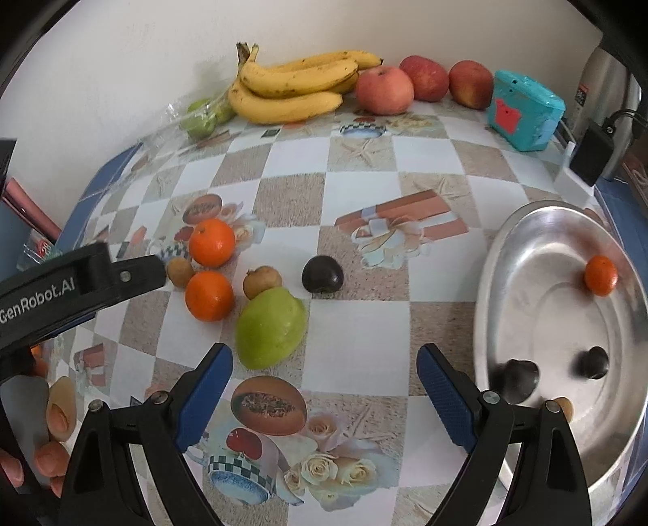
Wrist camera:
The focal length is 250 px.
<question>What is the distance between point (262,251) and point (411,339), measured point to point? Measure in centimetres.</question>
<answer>~13.0 cm</answer>
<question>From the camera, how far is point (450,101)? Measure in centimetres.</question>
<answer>~26.0 cm</answer>
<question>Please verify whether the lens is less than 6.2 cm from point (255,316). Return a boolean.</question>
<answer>False</answer>
